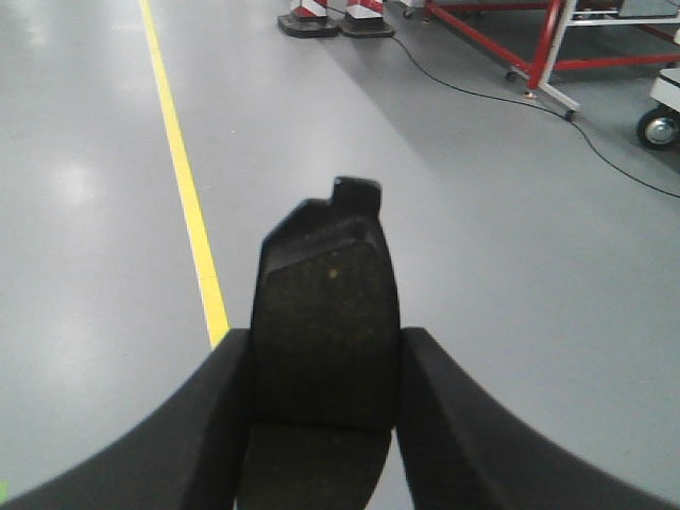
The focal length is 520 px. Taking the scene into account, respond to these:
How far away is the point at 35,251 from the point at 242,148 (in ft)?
3.003

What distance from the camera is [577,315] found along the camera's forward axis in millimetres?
1589

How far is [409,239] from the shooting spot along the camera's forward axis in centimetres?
182.3

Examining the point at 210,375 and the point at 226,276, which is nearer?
the point at 210,375

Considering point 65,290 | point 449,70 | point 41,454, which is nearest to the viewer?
point 41,454

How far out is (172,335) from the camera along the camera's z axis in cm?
141.7

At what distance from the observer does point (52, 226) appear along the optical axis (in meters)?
1.747

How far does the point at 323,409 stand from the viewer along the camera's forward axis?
0.120 meters

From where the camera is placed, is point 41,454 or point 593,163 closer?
point 41,454

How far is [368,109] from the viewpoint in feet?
8.706

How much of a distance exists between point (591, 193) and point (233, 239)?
146.3cm

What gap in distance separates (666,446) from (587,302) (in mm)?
484

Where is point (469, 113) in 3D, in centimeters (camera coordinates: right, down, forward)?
(74.0, -61.8, 270.2)

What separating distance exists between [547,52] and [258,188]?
5.832ft

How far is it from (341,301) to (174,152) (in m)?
2.185

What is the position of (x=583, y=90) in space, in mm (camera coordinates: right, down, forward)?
(1479, -815, 3010)

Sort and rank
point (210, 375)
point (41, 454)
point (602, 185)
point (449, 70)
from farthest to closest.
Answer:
1. point (449, 70)
2. point (602, 185)
3. point (41, 454)
4. point (210, 375)

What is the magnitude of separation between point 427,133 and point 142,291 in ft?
5.042

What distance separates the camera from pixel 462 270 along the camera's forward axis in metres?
1.714

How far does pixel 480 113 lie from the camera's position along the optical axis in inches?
106.73

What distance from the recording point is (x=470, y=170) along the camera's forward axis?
2237mm

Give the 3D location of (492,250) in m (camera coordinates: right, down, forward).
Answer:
(0.578, 0.060, 1.813)

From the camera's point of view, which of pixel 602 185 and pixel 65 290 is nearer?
pixel 65 290
